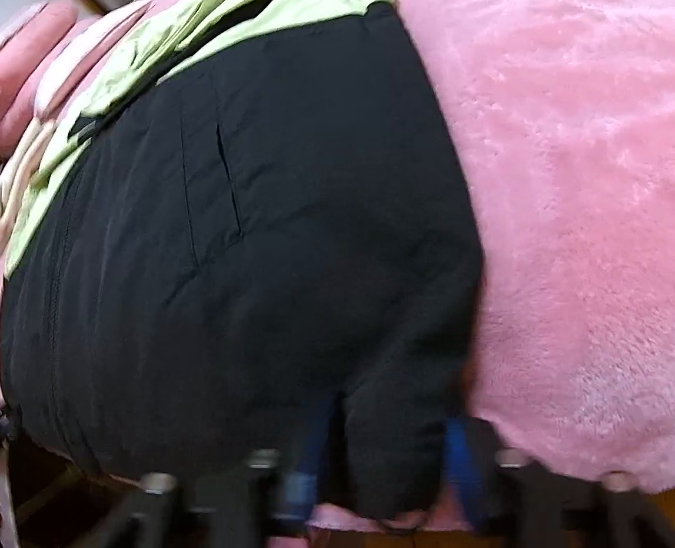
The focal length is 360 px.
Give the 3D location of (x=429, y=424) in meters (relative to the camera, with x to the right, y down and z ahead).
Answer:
(0.022, 0.038, 0.082)

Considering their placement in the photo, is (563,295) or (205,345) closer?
(563,295)

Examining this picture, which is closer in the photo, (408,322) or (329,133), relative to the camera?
(408,322)

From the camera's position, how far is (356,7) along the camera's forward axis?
159 millimetres

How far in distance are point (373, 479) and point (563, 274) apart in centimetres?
7.3

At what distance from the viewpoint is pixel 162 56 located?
0.269 m

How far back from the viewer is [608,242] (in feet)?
0.244

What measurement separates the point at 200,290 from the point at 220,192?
40 mm

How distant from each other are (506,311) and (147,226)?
15.5 cm

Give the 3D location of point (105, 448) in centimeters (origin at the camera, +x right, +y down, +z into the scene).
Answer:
(-12.0, 8.3, 13.8)

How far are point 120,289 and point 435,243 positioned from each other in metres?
0.141

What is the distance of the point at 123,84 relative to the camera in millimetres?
286

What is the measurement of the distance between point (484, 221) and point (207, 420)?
108 millimetres

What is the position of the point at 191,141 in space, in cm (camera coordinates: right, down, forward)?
(-7.5, -6.6, 16.3)

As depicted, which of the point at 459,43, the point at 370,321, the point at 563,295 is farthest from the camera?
the point at 459,43

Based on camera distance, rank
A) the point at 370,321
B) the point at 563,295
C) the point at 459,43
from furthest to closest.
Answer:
the point at 459,43
the point at 370,321
the point at 563,295

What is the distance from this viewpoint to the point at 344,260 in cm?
10.5

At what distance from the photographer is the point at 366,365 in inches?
3.87

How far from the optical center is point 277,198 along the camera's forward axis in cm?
12.2

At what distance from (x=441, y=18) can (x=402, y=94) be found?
2.34 inches

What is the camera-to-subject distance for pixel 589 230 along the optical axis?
0.078 metres

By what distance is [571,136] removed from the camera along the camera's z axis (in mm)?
88
